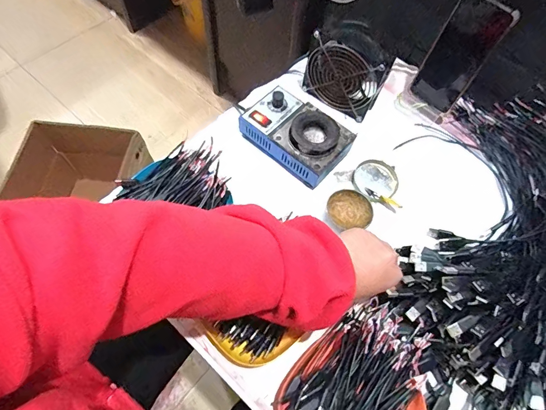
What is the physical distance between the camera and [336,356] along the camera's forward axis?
40.1cm

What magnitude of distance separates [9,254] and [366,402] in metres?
0.346

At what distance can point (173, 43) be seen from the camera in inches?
54.93

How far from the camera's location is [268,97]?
0.553 m

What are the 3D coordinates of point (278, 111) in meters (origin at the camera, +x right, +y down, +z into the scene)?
(0.008, -0.139, 0.544)

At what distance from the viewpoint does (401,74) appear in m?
0.656

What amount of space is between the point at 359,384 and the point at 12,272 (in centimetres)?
33.3

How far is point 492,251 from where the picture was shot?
18.59 inches

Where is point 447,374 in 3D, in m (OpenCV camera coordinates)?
(0.202, 0.196, 0.422)

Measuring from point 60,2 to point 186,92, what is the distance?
3.092 ft

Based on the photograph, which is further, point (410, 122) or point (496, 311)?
point (410, 122)

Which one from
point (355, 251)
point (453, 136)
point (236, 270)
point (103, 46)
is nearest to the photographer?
point (236, 270)

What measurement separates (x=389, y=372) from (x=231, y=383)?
6.80 inches

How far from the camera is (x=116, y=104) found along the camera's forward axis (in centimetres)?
119.2

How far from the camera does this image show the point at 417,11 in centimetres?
60.1

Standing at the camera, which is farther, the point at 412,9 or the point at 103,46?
the point at 103,46

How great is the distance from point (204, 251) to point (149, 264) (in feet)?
0.134

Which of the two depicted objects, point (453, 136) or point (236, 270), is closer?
point (236, 270)

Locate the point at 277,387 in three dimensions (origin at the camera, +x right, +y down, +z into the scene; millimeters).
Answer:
(6, 204, 409)

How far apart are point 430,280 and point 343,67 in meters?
0.320

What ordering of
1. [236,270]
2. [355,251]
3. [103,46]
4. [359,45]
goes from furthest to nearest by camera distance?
[103,46], [359,45], [355,251], [236,270]

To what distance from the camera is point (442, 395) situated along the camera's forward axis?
40.8cm

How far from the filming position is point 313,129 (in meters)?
0.524
